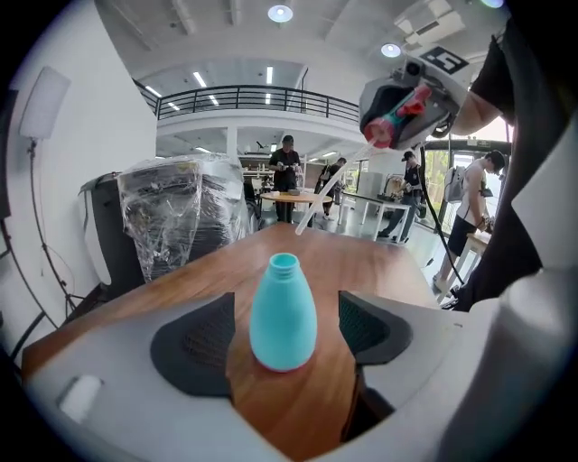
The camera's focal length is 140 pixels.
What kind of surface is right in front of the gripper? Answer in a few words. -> A brown wooden tabletop
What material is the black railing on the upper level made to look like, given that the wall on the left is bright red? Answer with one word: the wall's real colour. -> White
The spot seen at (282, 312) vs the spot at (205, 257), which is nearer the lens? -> Looks like the spot seen at (282, 312).
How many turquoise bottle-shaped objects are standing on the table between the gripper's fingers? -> There is one.
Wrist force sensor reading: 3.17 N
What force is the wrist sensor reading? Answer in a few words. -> 3.17 N
